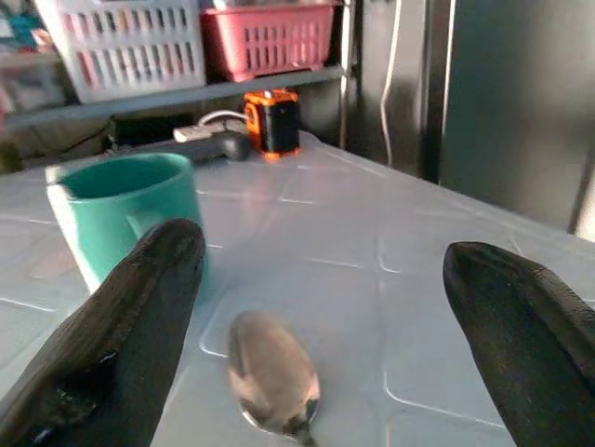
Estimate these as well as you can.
camera proximity pixel x=131, y=78 vs the mug located at x=120, y=206	mug located at x=120, y=206
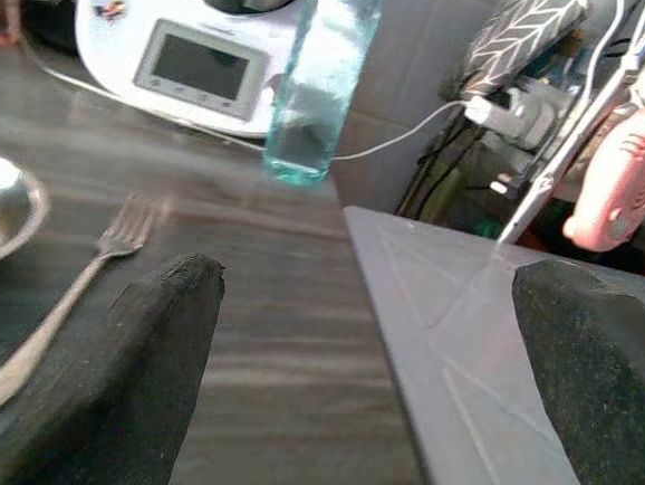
camera proximity pixel x=133, y=370 vs pixel x=288, y=94	pixel x=133, y=370
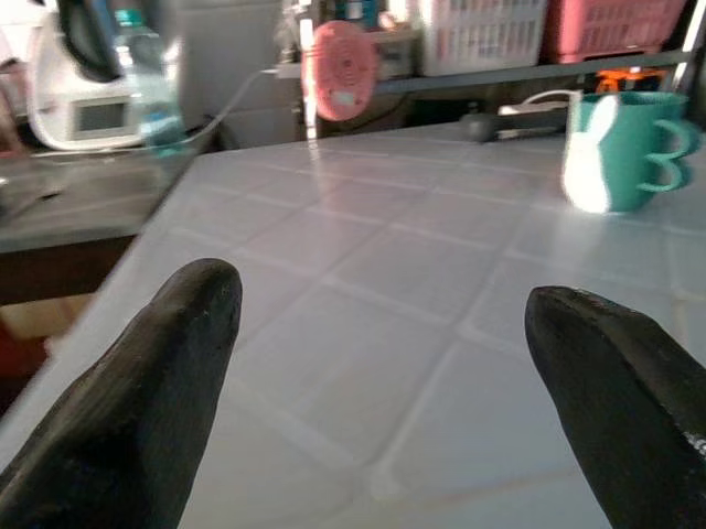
camera proximity the pink basket located at x=611, y=28 vs pixel x=235, y=420	pixel x=235, y=420
